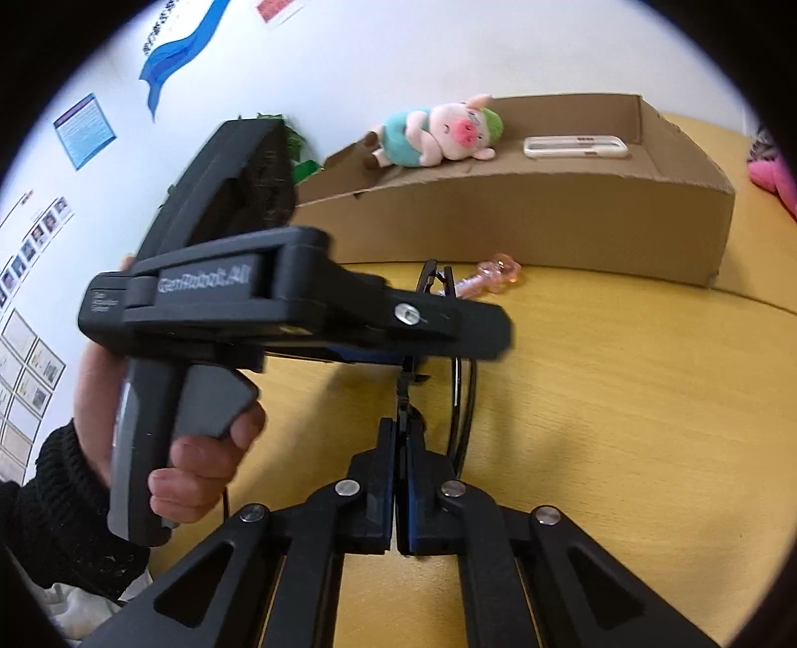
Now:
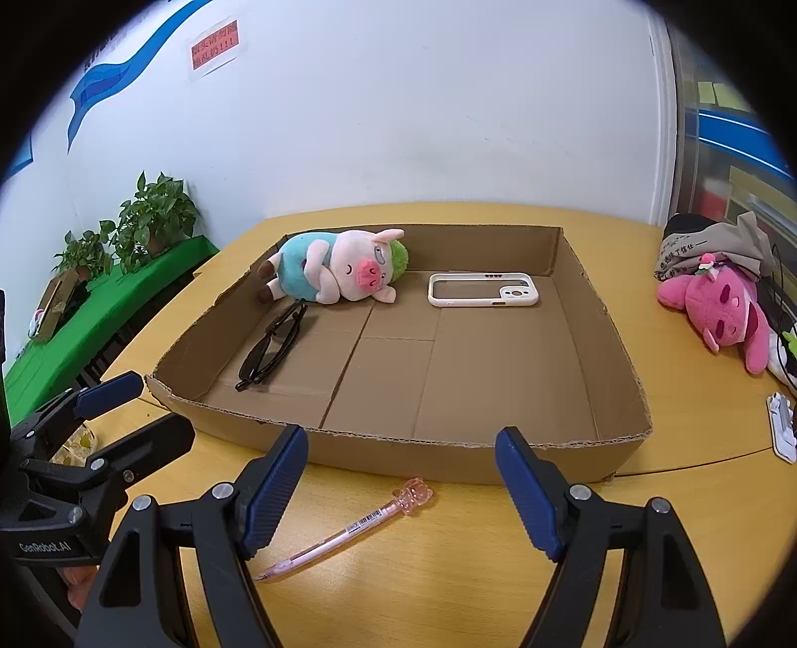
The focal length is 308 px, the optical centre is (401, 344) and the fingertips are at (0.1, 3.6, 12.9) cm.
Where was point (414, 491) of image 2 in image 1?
[501, 263]
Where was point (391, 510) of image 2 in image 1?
[477, 280]
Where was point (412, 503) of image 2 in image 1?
[499, 275]
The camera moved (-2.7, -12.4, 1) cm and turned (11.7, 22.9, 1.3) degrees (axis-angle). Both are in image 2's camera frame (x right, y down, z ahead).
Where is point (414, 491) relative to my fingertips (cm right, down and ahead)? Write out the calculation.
In image 1: (501, 263)
Lens distortion: too large to triangulate
Depth by eye ≈ 21.3 cm
Right of the camera ≈ 1.0 cm
Down from the camera ≈ 11.0 cm
From the fingertips = (right, down, depth) - fingertips = (1.0, 11.0, 21.3) - (0.1, 3.6, 12.9) = (0.9, 7.4, 8.4) cm
Would the fingertips close on that exact spot? no
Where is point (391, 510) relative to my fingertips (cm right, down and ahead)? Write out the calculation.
In image 1: (477, 280)
Lens distortion: too large to triangulate
Depth by eye ≈ 20.7 cm
Right of the camera ≈ -0.7 cm
Down from the camera ≈ 12.4 cm
From the fingertips = (right, down, depth) - fingertips = (-0.7, 12.4, 20.7) - (0.1, 3.6, 12.9) = (-0.8, 8.8, 7.8) cm
Would the fingertips close on that exact spot? no
